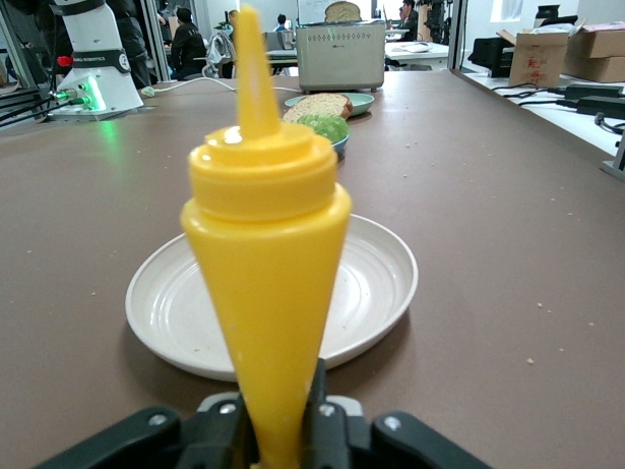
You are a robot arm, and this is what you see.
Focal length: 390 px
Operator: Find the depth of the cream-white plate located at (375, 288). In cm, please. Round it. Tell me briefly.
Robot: I'd estimate 28 cm.
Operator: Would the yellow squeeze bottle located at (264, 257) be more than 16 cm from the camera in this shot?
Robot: no
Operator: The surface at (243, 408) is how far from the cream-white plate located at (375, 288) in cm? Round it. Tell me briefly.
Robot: Looks like 17 cm.
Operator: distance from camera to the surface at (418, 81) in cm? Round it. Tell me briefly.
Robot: Somewhere near 125 cm.
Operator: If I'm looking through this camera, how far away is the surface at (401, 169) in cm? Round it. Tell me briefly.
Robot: Maybe 52 cm.
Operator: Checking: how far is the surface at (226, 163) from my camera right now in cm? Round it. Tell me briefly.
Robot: Maybe 8 cm.
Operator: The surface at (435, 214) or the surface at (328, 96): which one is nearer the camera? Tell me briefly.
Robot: The surface at (435, 214) is the nearer one.
